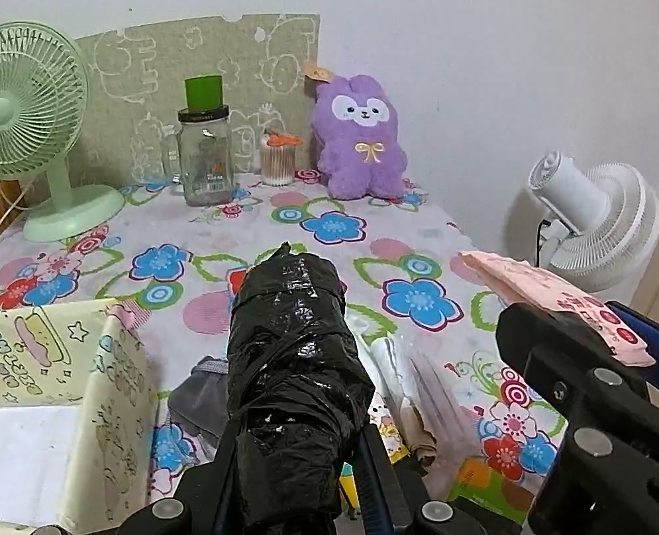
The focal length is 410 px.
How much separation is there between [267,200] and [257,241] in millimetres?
128

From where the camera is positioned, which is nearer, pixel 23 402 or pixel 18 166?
pixel 23 402

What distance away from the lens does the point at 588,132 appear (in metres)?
0.781

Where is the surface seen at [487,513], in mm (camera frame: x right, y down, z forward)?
(93, 134, 187)

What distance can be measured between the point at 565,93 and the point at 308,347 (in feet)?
2.968

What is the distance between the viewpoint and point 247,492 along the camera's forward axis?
7.3 cm

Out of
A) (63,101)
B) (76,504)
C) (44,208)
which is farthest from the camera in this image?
(44,208)

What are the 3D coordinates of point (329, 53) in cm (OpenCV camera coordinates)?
(0.6, -36.2, 61.9)

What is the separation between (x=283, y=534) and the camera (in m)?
0.068

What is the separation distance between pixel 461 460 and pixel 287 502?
0.704ft

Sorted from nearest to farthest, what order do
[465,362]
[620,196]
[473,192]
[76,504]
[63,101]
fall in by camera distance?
[76,504] → [465,362] → [63,101] → [620,196] → [473,192]

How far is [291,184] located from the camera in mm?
648

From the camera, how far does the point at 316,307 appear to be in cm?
12.2

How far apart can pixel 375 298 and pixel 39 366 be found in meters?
0.298

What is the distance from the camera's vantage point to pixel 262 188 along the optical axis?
2.046 feet

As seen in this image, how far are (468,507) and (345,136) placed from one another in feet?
1.688

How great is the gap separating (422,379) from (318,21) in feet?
1.904

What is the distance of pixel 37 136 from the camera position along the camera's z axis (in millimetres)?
384

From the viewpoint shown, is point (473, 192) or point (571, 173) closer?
point (571, 173)

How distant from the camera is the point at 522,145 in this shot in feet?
2.540

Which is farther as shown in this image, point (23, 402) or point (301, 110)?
point (301, 110)

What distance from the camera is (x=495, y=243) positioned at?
0.894 metres

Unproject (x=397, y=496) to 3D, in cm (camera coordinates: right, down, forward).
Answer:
(1.5, 4.7, 7.5)
